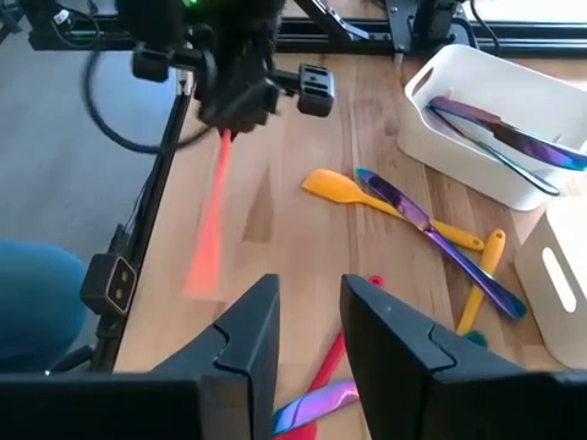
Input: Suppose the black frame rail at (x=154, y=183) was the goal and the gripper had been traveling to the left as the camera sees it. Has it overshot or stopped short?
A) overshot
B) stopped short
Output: B
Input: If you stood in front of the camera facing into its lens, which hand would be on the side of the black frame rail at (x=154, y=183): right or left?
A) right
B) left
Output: A
